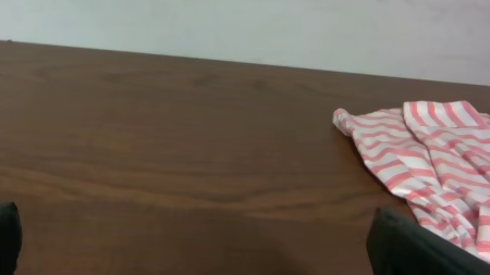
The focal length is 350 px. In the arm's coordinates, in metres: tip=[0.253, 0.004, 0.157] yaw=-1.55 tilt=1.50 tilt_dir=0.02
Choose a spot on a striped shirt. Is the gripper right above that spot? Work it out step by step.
Striped shirt: pixel (460, 157)
Going straight down, the gripper lands: below the picture
Gap right in the picture ≈ 0.303 m
Gap up in the picture ≈ 0.257 m
Picture right, in the arm's axes = (cos(yaw), sin(yaw)) = (cos(-1.55), sin(-1.55)) = (0.021, -1.000)
Picture up, in the arm's axes = (-sin(yaw), cos(yaw)) = (1.000, 0.021)
Move = gap right × picture right + gap up × picture up = 0.303 × (0.021, -1.000) + 0.257 × (1.000, 0.021) = (0.263, -0.298) m
New position = tip + move = (0.253, 0.004) + (0.263, -0.298) = (0.516, -0.294) m
Distance to move = √(0.263² + (-0.298)²) = 0.397 m
Lined up (within 0.02 m)? 0.397 ≥ 0.02, so no
